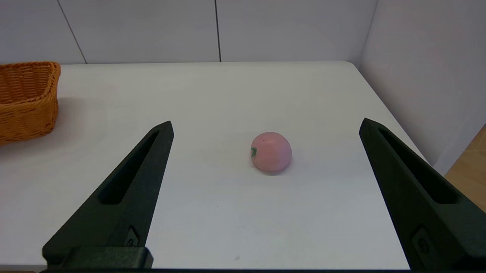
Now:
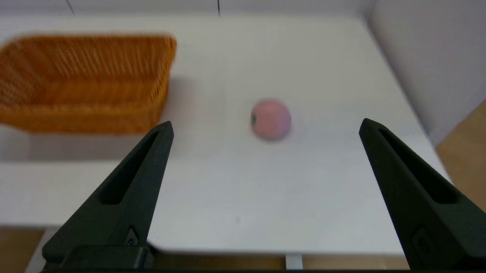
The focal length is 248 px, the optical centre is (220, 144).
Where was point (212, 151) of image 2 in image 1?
[210, 185]
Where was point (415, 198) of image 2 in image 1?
on the gripper
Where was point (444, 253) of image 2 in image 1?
on the gripper
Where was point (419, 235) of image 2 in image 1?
on the gripper
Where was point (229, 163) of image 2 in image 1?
[229, 197]
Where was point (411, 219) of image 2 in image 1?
on the gripper
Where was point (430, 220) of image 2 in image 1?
on the gripper
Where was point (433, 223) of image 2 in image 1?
on the gripper
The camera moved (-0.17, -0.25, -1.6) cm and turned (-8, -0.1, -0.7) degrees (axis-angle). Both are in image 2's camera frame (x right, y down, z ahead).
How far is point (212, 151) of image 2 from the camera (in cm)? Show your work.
In image 1: (210, 185)
Lens distortion: small
Without the rotation = (210, 185) rotated by (8, 0.1, 0.7) degrees = (210, 150)
Shift in x = 210 - 212 = -2 px, too small to triangulate
Depth by eye ~ 44.0 cm
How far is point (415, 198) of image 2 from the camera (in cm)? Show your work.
In image 1: it moves with the camera, so can't triangulate
Depth by eye ~ 8.0 cm
